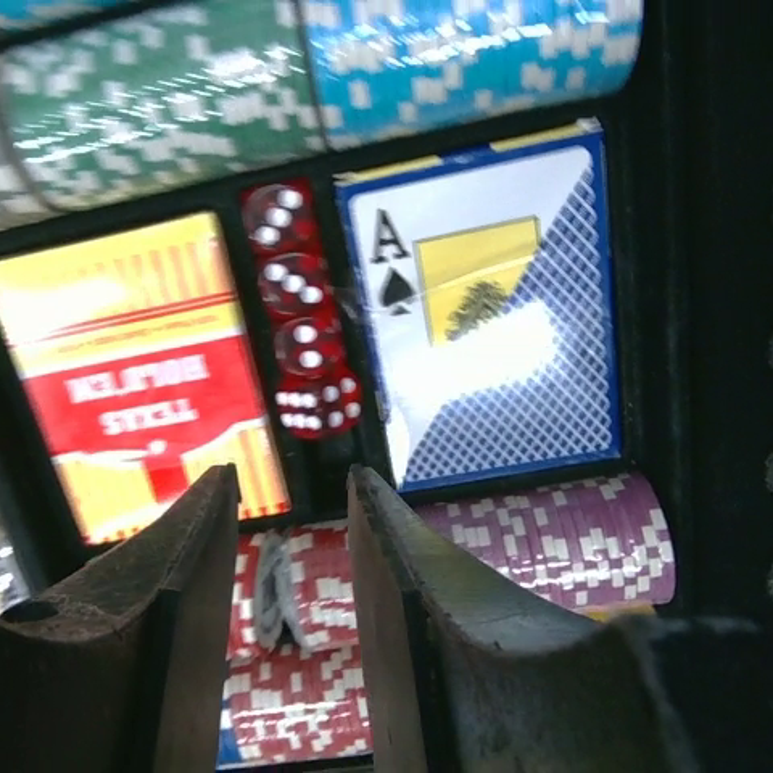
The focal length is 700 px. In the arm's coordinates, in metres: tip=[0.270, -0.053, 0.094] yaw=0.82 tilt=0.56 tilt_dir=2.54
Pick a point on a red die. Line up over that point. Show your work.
Red die: pixel (319, 403)
Where the gripper would land: (306, 437)
Gap right in the image ≈ 0.004 m
Gap up in the image ≈ 0.010 m
Image right, in the arm's axes = (cos(yaw), sin(yaw)) = (cos(0.82), sin(0.82)) = (0.682, 0.731)
Image up, in the arm's axes = (-sin(yaw), cos(yaw)) = (-0.731, 0.682)
Move = gap right × image right + gap up × image up = 0.004 × (0.682, 0.731) + 0.010 × (-0.731, 0.682) = (-0.005, 0.010) m
Goal = tip + move = (0.270, -0.053) + (-0.005, 0.010) = (0.265, -0.043) m
Distance to move = √((-0.005)² + 0.010²) = 0.011 m
Lined up before the move (within 0.02 m)? 0.011 < 0.02, so yes
